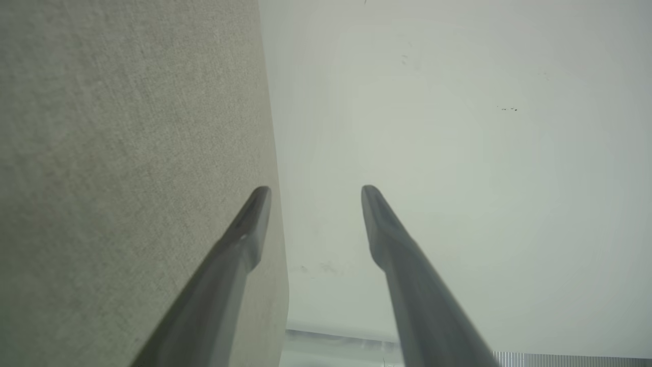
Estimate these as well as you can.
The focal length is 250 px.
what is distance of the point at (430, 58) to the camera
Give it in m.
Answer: 0.523
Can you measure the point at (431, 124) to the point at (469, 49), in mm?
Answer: 174
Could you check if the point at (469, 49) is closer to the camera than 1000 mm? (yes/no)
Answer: yes
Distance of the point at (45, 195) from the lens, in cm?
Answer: 9.7
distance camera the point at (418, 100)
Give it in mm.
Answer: 574
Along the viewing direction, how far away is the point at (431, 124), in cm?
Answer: 60.3
